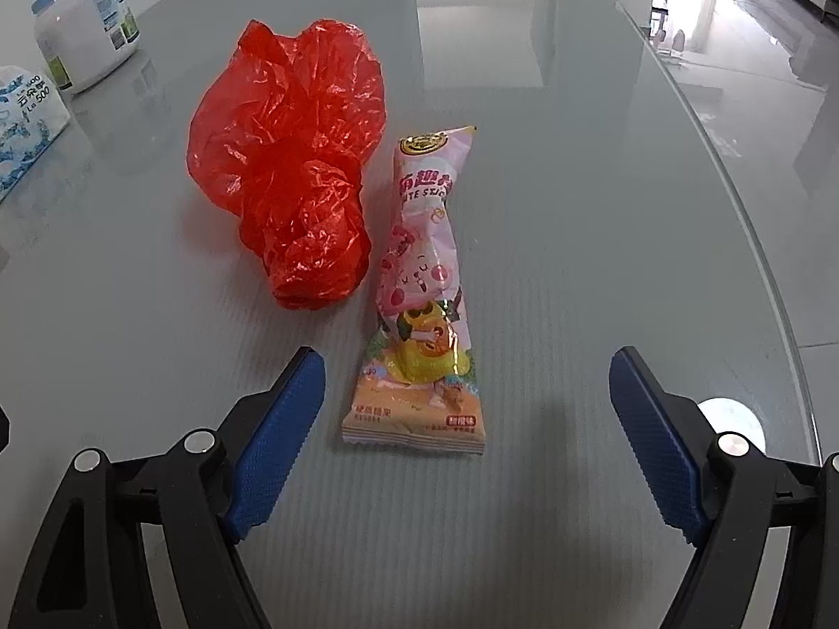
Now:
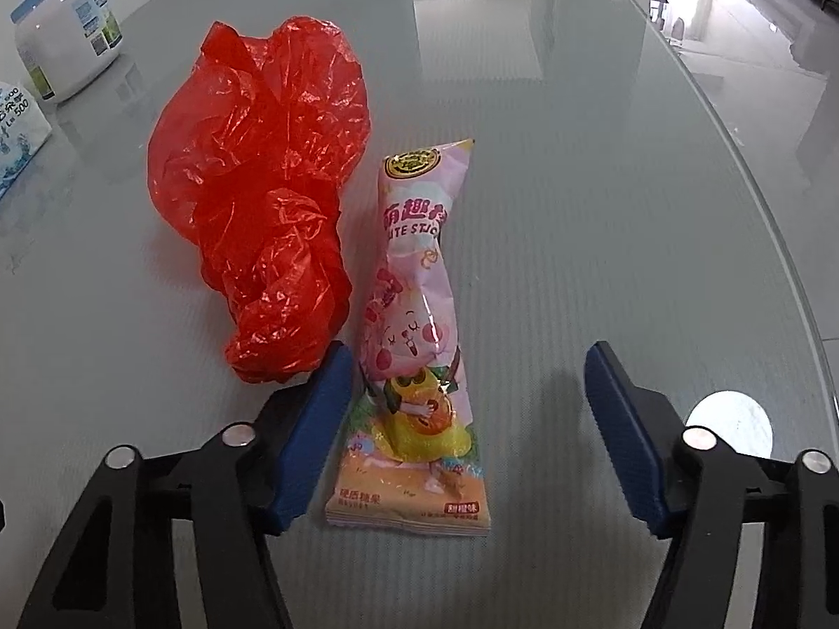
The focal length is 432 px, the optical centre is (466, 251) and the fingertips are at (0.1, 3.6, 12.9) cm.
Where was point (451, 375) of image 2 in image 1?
[454, 307]
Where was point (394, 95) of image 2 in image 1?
[400, 96]
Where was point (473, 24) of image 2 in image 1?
[476, 31]
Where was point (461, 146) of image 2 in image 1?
[465, 131]
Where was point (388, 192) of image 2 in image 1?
[402, 165]
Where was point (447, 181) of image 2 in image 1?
[453, 158]
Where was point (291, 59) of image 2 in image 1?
[319, 56]
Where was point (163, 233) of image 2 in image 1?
[192, 211]
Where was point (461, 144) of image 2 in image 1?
[465, 130]
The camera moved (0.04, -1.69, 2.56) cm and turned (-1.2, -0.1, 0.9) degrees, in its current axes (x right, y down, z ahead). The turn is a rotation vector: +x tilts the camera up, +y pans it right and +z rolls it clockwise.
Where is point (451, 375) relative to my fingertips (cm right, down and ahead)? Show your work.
Same point in image 1: (454, 307)
Lens distortion: small
Corrected for the turn = (454, 307) rotated by (1.2, 0.1, -0.9) degrees = (456, 298)
Disparity in y = 298 − 375 = -77 px
Pixels from centre = 298 − 251 = 47 px
Depth = (focal length × move down − pixels from centre × move ahead) ÷ disparity = (432 × (-1.69) − 47 × 2.56) ÷ (-77) = (-730.08 − 120.32) ÷ (-77) = -850.4 ÷ (-77) = 11.0 cm
Right of the camera = (x − centre x) × depth ÷ focal length = (451 − 466) × 11.0 ÷ 432 = -0.4 cm
Down from the camera = (y − centre y) × depth ÷ focal length = (375 − 251) × 11.0 ÷ 432 = 3.2 cm
Offset = (right, down, depth) − fingertips = (-0.4, 3.2, 11.0) − (0.1, 3.6, 12.9) = (-0.5, -0.4, -1.9) cm
Between the fingers? yes
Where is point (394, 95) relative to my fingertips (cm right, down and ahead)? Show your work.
Same point in image 1: (400, 96)
Lens distortion: too large to triangulate
Estimated depth ≈ 22.5 cm
Right of the camera ≈ -4.0 cm
Down from the camera ≈ -8.6 cm
Offset = (right, down, depth) − fingertips = (-4.0, -8.6, 22.5) − (0.1, 3.6, 12.9) = (-4.1, -12.2, 9.6) cm
Between the fingers? no
